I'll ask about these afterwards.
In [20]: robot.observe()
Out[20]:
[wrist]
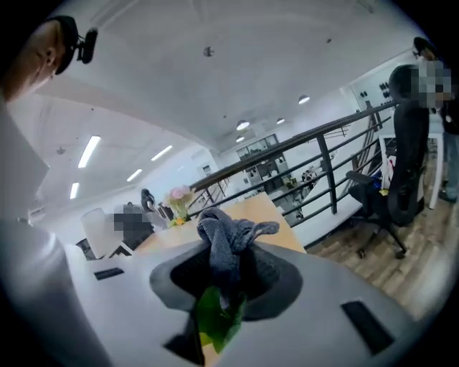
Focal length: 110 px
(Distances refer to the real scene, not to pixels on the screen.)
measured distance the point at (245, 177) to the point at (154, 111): 6.59 m.
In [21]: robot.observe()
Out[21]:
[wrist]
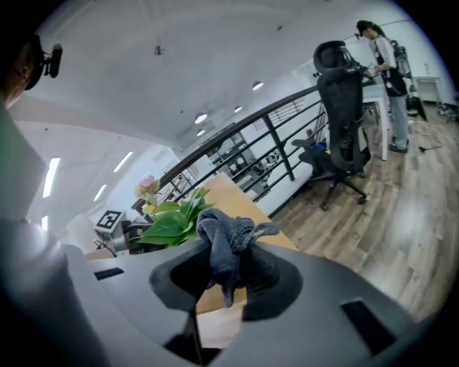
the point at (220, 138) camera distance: 0.88 m.
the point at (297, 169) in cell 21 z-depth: 1.32 m.
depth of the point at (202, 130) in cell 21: 5.90 m.
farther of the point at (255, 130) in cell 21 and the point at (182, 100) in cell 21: The point at (255, 130) in cell 21.
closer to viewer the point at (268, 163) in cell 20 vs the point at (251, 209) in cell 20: The point at (251, 209) in cell 20.
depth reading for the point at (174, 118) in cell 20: 1.70 m.
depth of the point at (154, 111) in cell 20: 1.13 m.
